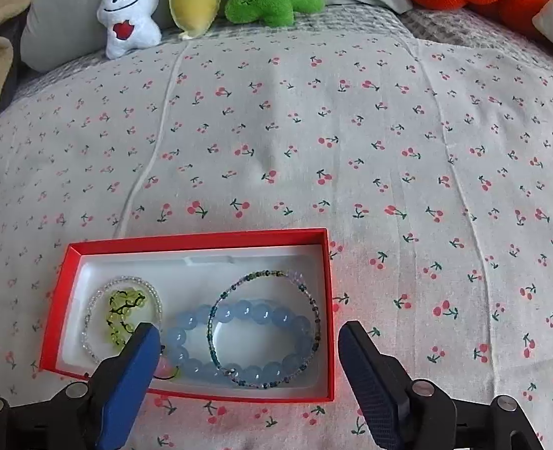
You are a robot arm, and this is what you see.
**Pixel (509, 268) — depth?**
19.4 cm, roughly.

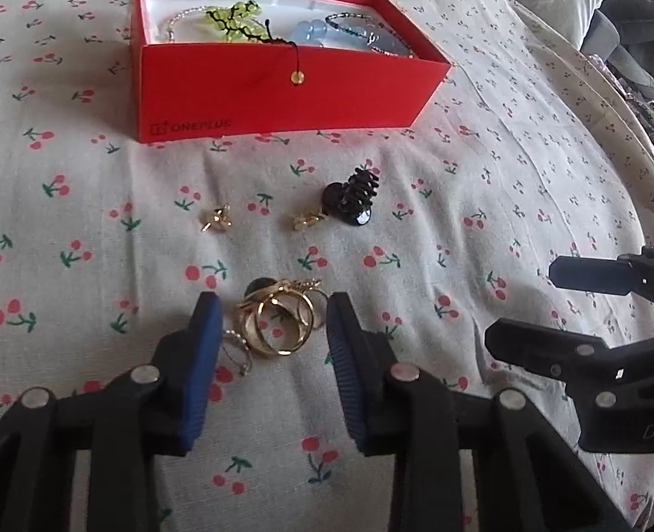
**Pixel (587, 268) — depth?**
17.1 cm, roughly.

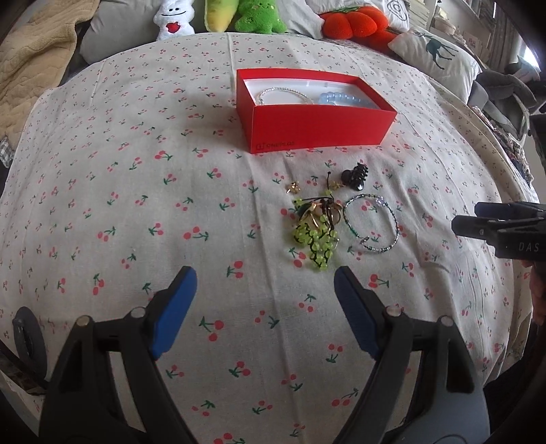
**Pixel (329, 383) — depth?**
9.4 cm, roughly.

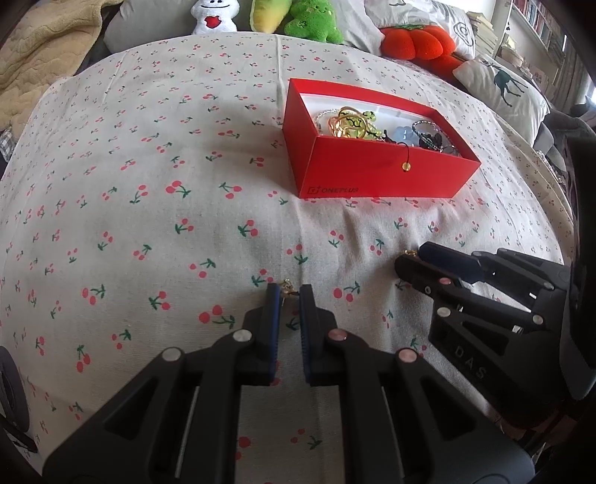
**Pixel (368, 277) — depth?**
13.7 cm, roughly.

